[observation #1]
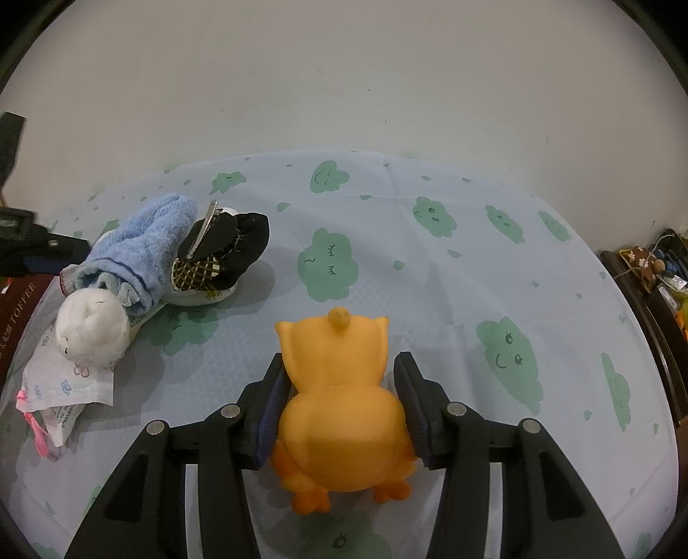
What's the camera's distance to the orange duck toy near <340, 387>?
around 9.1 cm
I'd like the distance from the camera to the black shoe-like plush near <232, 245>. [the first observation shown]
around 13.7 cm
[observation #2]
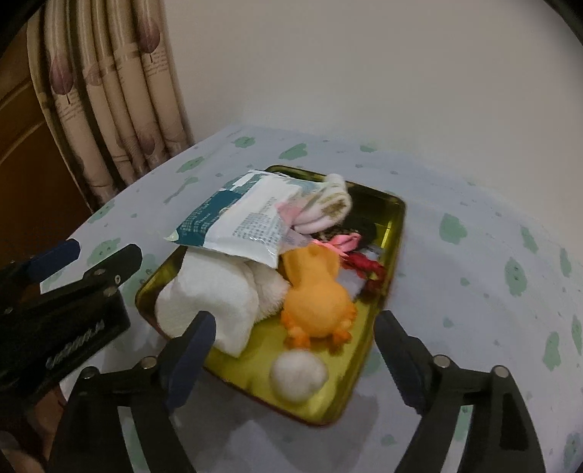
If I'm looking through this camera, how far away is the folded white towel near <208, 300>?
around 15.6 cm
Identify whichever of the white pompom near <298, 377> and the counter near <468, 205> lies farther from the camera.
the counter
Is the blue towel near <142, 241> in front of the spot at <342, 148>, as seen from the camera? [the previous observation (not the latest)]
yep
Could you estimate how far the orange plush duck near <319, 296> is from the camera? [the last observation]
around 16.4 cm
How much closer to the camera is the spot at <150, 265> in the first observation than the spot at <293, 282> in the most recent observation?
5.8 cm
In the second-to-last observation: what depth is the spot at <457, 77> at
around 24.3 cm
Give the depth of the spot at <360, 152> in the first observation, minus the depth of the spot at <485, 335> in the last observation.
16.4 cm
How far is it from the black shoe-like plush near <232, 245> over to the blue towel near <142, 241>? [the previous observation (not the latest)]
around 6.0 cm
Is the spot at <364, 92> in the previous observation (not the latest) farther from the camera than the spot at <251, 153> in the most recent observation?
nope
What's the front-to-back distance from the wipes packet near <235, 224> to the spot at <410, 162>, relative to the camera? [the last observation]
around 23.3 cm
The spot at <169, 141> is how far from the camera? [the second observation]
around 68.4 cm
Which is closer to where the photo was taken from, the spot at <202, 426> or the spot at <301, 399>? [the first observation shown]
the spot at <202, 426>
